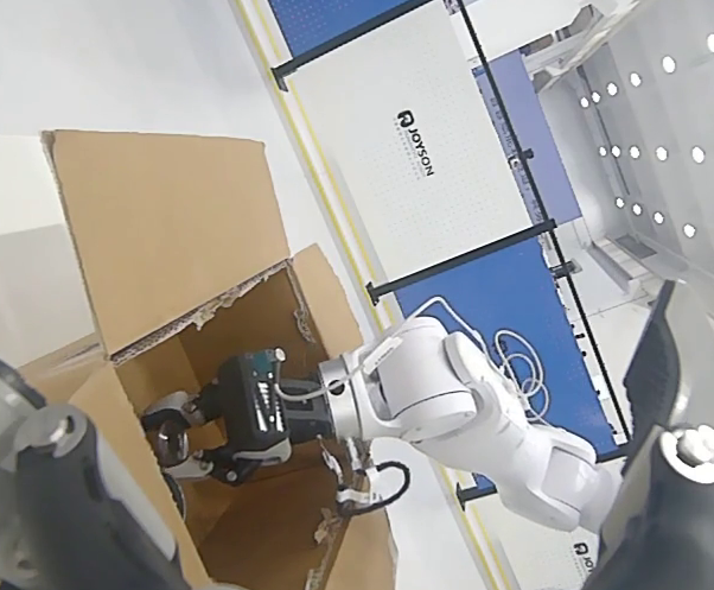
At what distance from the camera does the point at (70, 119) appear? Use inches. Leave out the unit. 60.9
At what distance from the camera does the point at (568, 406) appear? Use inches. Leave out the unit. 132.5
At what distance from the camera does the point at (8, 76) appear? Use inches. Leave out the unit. 54.8
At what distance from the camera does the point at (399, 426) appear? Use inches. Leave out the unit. 19.6
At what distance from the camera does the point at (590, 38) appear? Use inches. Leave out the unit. 255.9
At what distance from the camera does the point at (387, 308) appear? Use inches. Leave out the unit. 135.9
